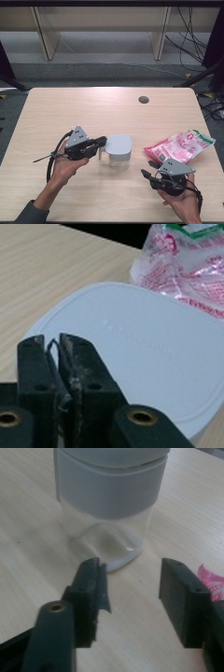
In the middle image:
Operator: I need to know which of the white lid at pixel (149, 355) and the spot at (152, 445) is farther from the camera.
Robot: white lid at pixel (149, 355)
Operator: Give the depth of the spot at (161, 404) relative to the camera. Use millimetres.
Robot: 122
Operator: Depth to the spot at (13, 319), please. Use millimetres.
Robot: 337
